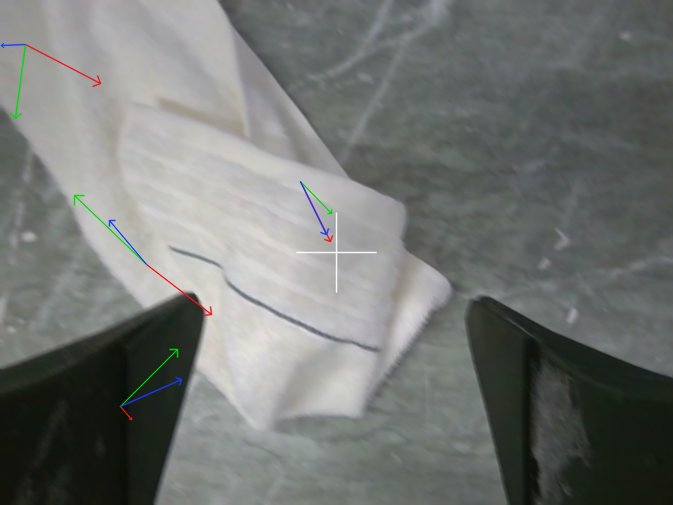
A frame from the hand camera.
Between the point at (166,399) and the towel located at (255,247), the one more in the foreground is the point at (166,399).
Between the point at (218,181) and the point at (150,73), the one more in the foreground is the point at (218,181).
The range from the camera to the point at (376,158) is 25.8 cm.
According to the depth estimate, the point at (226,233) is 23.4 cm from the camera.
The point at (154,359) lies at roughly 11.7 cm from the camera.
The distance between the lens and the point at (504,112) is 24.7 cm.
